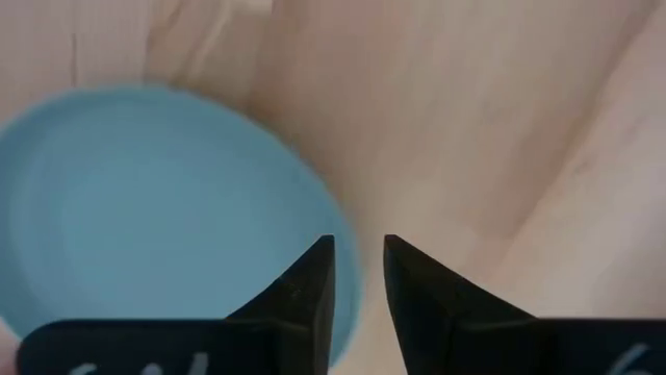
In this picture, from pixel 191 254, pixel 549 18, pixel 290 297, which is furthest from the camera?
pixel 191 254

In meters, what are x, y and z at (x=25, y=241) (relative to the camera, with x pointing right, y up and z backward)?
(-0.169, -0.029, -0.184)

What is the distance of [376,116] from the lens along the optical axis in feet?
0.46

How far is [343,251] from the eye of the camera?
168 mm

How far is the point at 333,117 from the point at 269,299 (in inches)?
3.69

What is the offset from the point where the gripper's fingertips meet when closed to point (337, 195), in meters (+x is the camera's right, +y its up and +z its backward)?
(-0.008, 0.015, -0.047)

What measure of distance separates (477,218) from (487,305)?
0.10 meters

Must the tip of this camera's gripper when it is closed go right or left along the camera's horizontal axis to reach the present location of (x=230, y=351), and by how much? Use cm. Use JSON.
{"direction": "left", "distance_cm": 2.1}

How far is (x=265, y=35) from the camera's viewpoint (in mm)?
131

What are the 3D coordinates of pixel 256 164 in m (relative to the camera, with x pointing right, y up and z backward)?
(-0.035, 0.011, -0.156)

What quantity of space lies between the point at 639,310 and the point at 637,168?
8.2 centimetres

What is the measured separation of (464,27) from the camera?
126mm

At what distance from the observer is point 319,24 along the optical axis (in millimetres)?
128

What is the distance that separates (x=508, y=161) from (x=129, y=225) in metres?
0.19

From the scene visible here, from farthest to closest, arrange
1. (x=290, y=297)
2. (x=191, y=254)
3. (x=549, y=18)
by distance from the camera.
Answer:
(x=191, y=254) → (x=549, y=18) → (x=290, y=297)

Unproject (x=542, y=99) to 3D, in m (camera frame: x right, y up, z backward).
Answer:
(0.084, 0.036, -0.134)

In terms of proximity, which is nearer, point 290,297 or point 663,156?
point 290,297

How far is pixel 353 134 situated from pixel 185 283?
5.04 inches

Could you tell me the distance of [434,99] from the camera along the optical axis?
0.14 meters

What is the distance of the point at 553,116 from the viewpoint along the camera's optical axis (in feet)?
0.45

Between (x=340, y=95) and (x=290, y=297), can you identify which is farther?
(x=340, y=95)

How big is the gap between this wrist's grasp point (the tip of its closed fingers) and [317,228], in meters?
0.06

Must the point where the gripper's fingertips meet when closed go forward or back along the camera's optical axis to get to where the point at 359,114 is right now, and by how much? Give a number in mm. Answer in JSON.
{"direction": "forward", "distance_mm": 32}

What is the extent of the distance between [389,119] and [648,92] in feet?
0.33

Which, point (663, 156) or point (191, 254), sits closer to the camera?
point (663, 156)

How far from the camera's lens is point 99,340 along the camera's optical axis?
0.04 meters

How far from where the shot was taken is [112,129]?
15.5 cm
